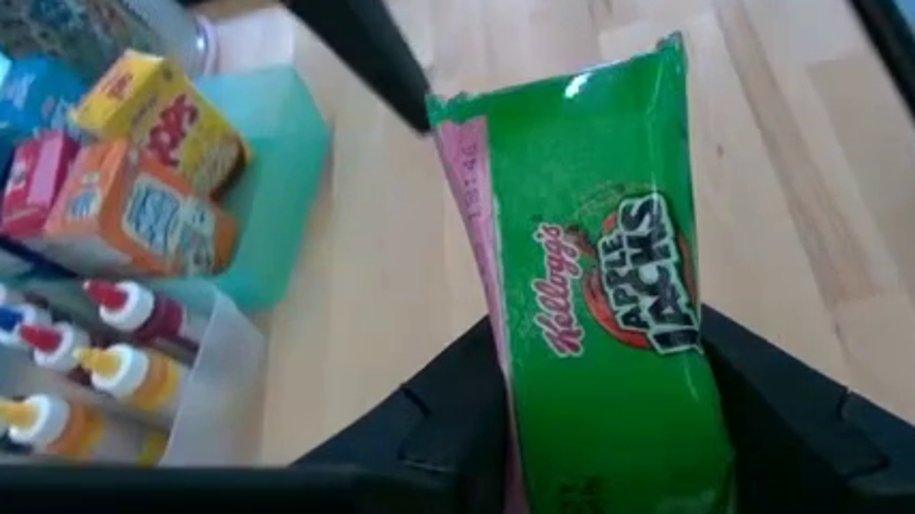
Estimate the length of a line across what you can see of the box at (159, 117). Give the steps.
Physical size ≈ 12.4 cm
Endpoints: (102, 77), (237, 172)
Size in pixels = sqrt((237 - 102)^2 + (172 - 77)^2) = 165 px
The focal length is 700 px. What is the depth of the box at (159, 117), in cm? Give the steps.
Distance = focal length * physical size / size in pixels = 700 * 12.4 / 165 = 52.6 cm
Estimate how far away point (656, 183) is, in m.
0.088
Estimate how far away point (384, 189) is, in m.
0.551
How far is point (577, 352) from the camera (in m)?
0.081
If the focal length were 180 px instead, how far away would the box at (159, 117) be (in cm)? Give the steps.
Distance = focal length * physical size / size in pixels = 180 * 12.4 / 165 = 13.5 cm
